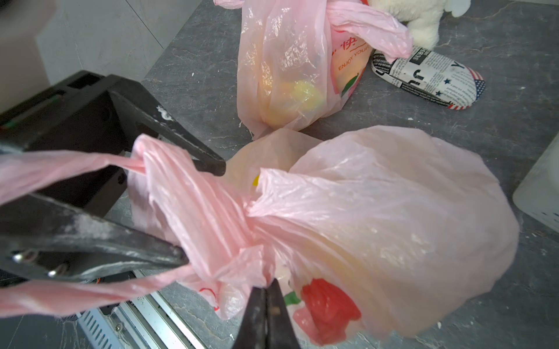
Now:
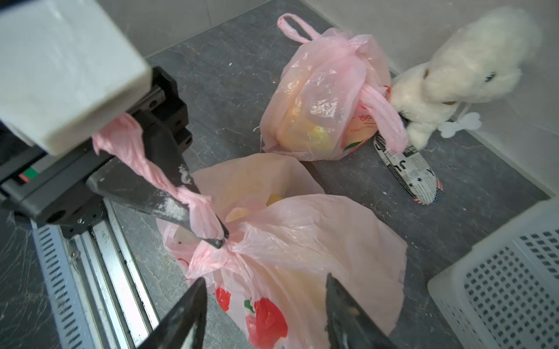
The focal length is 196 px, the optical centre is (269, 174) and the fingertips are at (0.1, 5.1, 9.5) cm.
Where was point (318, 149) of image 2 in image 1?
[310, 107]
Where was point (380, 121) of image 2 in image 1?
[366, 33]
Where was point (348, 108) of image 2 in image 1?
[322, 41]
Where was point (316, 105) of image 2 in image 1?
[284, 59]
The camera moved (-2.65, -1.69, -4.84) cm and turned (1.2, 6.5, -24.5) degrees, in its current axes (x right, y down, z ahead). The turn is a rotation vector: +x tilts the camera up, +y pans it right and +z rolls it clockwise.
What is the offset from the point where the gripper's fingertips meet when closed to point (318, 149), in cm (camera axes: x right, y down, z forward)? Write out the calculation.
Match in image 1: (310, 107)
Lens distortion: small, but non-square pixels can throw off triangulation
Depth by eye ≈ 32.3 cm
Right of the camera ≈ 8.2 cm
Down from the camera ≈ -4.0 cm
From the fingertips = (right, down, depth) - fingertips = (8.2, -4.0, 32.3) - (0.1, 5.1, 9.5) = (8.1, -9.1, 22.8) cm
Would the fingertips close on that exact spot? no
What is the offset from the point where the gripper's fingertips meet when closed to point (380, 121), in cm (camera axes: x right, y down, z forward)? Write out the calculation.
Match in image 1: (366, 33)
Lens distortion: small, but non-square pixels can throw off triangulation
Depth by eye ≈ 27.4 cm
Right of the camera ≈ 15.5 cm
Down from the camera ≈ -6.9 cm
From the fingertips = (right, down, depth) - fingertips = (15.5, -6.9, 27.4) - (0.1, 5.1, 9.5) = (15.4, -12.0, 17.9) cm
Would the fingertips close on that exact spot? no
